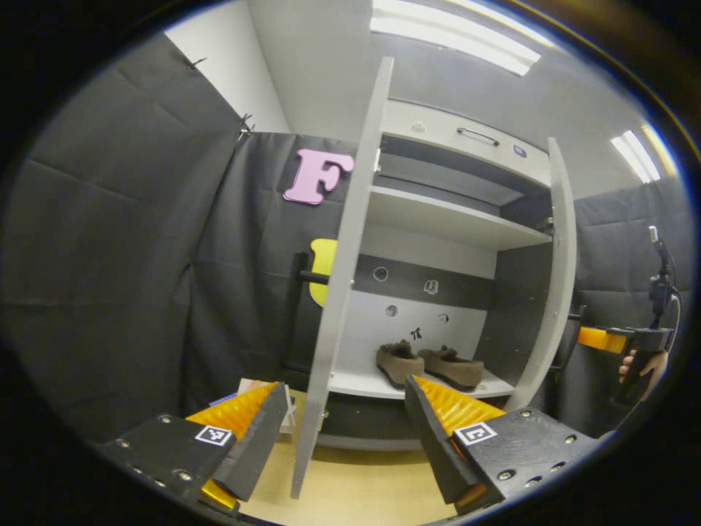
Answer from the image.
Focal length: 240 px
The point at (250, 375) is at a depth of 34.5 inches.
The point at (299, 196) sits 41.3 inches from the camera.
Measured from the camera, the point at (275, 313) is 37.2 inches away.
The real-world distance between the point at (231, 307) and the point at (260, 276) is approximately 8.2 inches.
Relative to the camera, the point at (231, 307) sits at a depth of 35.9 inches.
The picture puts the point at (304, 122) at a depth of 93.2 inches.
